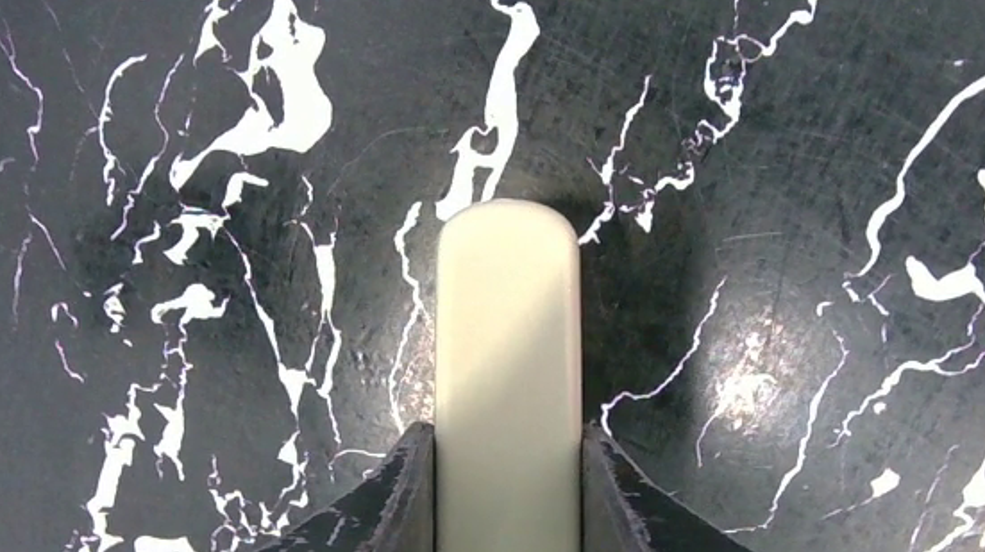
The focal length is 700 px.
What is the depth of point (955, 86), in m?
0.146
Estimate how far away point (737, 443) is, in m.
0.169
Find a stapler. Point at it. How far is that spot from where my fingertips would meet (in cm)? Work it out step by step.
Where the fingertips would meet: pixel (513, 447), depth ≈ 14.9 cm
Stapler: pixel (506, 458), depth ≈ 13.0 cm
Ahead = object depth - fingertip depth = 13.0 - 14.9 = -1.9 cm
Right of the fingertips ≈ -0.1 cm
Down from the fingertips ≈ 0.0 cm
Total distance = √(ahead² + right² + down²) = √((-1.9)² + (-0.1)² + 0.0²) = 1.9 cm
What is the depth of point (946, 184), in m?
0.150
